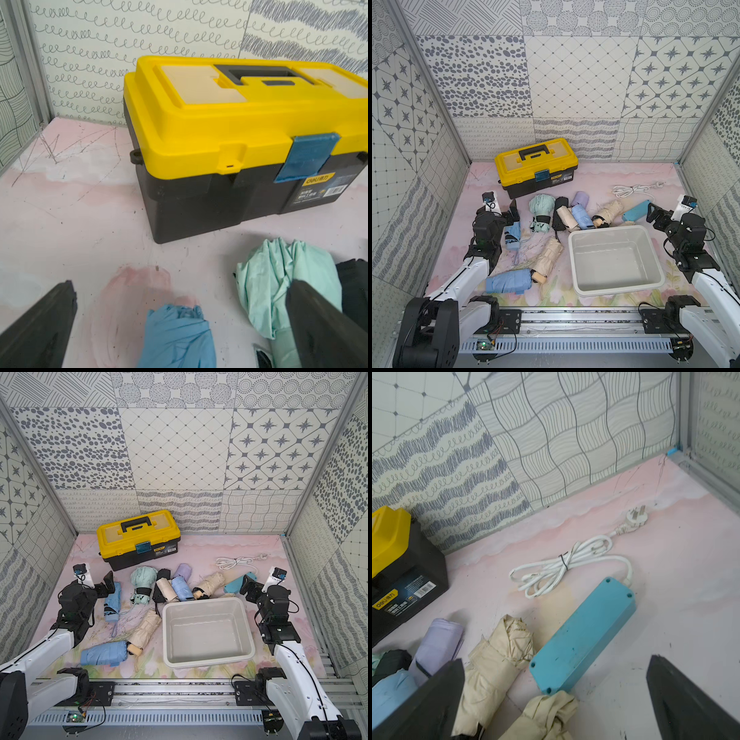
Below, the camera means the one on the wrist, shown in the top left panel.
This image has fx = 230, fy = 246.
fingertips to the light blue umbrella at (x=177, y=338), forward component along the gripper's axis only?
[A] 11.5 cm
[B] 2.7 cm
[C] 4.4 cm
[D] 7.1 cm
C
